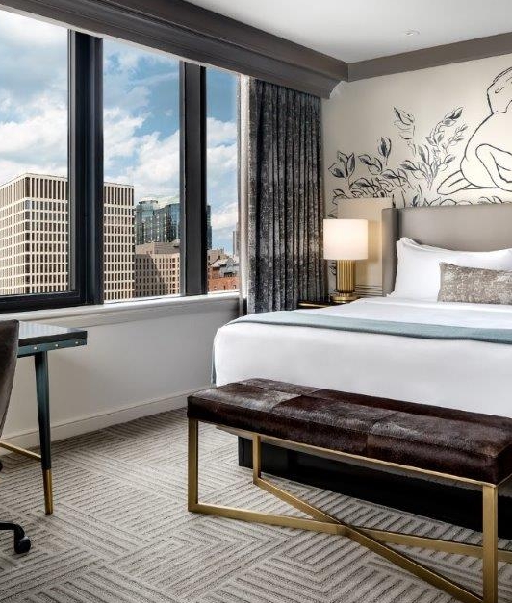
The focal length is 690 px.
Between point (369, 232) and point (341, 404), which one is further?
point (369, 232)

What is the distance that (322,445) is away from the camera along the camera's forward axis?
2.35 metres

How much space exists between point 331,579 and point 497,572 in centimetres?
51

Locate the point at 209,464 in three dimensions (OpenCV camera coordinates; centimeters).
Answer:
(-23, 80, 335)

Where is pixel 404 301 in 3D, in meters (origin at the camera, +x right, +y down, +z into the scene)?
(0.94, 0.00, 4.34)

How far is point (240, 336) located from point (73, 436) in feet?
4.15

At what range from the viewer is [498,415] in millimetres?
2435

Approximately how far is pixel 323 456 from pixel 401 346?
54 cm

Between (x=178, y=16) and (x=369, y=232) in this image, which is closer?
(x=178, y=16)

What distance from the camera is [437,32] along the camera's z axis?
4549 millimetres

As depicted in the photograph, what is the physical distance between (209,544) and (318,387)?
0.82 m

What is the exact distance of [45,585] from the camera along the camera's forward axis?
7.11 feet

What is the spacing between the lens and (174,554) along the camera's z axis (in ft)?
7.85

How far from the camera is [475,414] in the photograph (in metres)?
2.39

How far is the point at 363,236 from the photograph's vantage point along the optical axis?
4982 mm

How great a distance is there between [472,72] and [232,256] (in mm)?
2111

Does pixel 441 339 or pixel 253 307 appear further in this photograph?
pixel 253 307

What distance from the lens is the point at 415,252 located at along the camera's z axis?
4.76 meters

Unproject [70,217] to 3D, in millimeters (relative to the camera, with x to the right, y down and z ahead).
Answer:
(-1080, -488, 3983)

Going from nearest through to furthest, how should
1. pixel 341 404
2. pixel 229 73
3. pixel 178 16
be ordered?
pixel 341 404, pixel 178 16, pixel 229 73

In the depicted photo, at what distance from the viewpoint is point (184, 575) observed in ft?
7.36

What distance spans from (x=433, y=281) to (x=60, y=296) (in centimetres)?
237

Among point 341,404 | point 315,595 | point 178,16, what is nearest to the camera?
point 315,595
